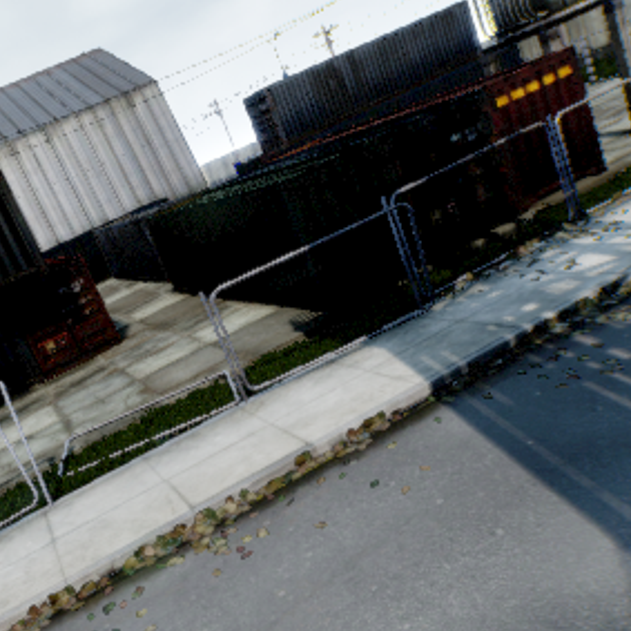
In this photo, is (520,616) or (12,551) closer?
(520,616)

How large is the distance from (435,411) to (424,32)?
33.1 metres

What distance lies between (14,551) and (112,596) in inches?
102

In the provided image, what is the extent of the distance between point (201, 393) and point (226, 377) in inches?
36.0

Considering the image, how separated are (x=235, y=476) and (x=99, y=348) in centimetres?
1294

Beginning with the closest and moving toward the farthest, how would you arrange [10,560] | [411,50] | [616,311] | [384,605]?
[384,605] → [10,560] → [616,311] → [411,50]

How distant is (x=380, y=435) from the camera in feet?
32.5

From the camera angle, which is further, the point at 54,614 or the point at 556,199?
the point at 556,199

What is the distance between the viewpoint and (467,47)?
40.4 m

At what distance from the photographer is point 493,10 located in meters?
22.1

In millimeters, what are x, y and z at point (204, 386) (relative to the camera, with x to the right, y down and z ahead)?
(-2357, 1498, 14346)

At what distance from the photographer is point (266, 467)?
9648 millimetres

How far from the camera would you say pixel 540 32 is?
20.2 meters

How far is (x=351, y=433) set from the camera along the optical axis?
1001 centimetres

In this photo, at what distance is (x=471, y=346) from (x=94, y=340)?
1347cm

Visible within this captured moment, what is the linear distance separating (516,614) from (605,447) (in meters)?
2.57

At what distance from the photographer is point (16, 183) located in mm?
52512

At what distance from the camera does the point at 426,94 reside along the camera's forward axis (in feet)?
120

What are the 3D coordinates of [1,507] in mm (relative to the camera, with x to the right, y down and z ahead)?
(-5517, 3374, 11462)

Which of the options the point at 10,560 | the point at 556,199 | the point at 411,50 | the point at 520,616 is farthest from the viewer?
the point at 411,50

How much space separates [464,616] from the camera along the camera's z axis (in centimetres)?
613

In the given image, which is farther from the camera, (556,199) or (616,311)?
(556,199)

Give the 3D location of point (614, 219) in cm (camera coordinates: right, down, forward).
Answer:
(534, -168, 1491)
